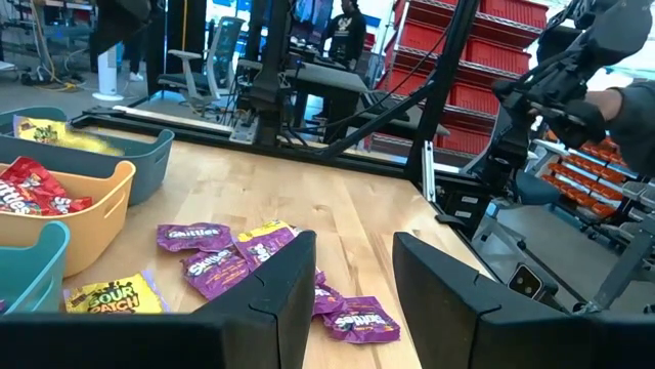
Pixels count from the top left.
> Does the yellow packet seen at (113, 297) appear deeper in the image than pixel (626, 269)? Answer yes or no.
No.
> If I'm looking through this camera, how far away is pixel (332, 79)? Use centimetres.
The depth of pixel (332, 79) is 126.8 cm.
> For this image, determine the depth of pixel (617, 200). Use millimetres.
In this image, the depth of pixel (617, 200) is roughly 3366 mm.
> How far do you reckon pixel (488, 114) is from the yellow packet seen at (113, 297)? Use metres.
The yellow packet seen at (113, 297) lies at a distance from pixel (488, 114) of about 3.449 m.
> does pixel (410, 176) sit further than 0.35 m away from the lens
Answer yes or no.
Yes.
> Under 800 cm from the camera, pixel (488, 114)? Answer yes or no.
Yes.
